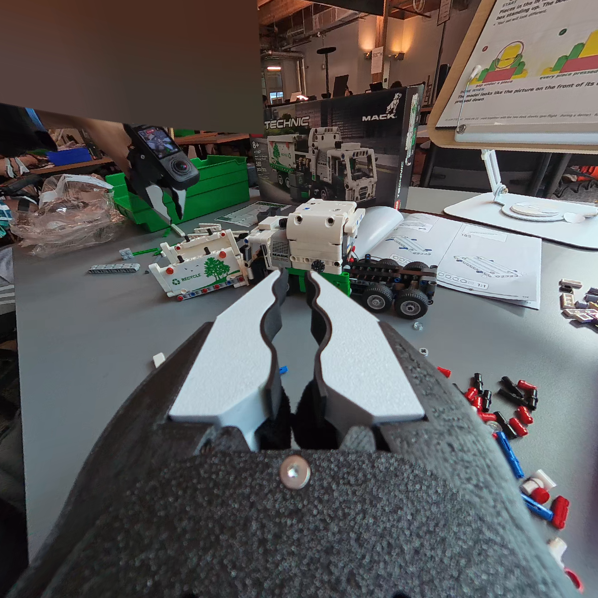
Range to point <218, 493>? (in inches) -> Depth: 1.8 in.
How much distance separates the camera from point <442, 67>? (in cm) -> About 99.7 cm from the camera.
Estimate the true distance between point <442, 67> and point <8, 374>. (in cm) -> Looks like 217.2 cm.
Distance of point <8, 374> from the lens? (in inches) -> Its depth is about 41.3 in.
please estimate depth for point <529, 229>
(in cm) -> Looks like 37.0 cm.
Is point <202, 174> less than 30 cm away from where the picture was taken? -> No.
